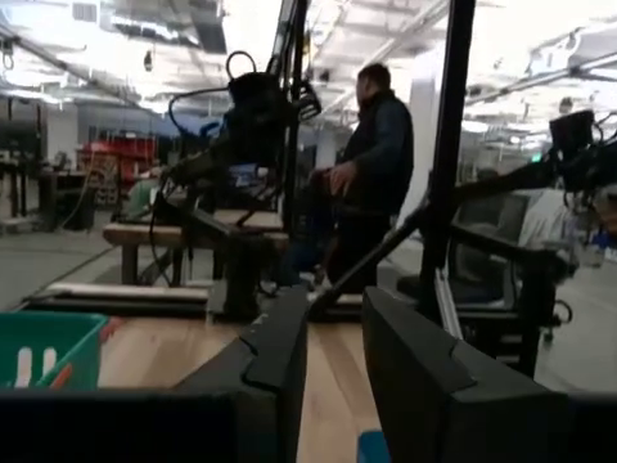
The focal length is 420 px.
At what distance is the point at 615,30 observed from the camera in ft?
13.483

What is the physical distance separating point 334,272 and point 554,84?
4296mm

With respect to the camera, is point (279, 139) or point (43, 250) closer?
point (279, 139)

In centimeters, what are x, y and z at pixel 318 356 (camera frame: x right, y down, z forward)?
(1.4, 19.0, 63.1)

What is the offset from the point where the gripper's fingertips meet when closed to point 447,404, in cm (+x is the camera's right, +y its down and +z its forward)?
(1.0, 0.3, -5.4)

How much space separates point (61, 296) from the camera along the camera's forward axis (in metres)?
0.761

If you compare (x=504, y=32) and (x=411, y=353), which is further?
(x=504, y=32)

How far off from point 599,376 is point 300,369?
3.168 metres

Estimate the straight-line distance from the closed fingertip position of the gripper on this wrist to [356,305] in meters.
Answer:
0.740

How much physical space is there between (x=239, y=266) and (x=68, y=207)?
5.871 metres

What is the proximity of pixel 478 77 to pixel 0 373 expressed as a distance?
215.33 inches

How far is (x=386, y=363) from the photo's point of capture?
0.266ft

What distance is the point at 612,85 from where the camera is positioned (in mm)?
4671

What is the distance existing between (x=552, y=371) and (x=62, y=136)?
6.062 meters

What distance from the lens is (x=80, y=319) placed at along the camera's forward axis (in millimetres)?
479

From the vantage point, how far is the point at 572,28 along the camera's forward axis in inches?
168.17

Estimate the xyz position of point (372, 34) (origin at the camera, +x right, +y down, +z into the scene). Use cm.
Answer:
(76.7, -238.3, 504.2)

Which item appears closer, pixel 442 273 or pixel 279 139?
pixel 279 139

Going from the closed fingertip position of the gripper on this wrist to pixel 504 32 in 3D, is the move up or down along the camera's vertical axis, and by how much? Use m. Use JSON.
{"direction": "up", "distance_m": 2.168}

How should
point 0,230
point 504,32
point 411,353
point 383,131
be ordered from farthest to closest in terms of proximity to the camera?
point 0,230
point 504,32
point 383,131
point 411,353

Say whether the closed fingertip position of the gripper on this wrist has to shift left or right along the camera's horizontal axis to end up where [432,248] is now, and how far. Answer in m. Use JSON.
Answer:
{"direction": "right", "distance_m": 0.223}

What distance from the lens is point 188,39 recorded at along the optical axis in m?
5.227

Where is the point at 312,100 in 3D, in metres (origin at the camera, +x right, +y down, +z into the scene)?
(0.007, -0.211, 0.675)

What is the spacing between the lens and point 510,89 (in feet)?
16.301

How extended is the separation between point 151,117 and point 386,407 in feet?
20.365

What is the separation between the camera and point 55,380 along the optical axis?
0.329 m

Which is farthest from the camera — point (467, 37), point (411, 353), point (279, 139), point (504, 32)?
point (504, 32)
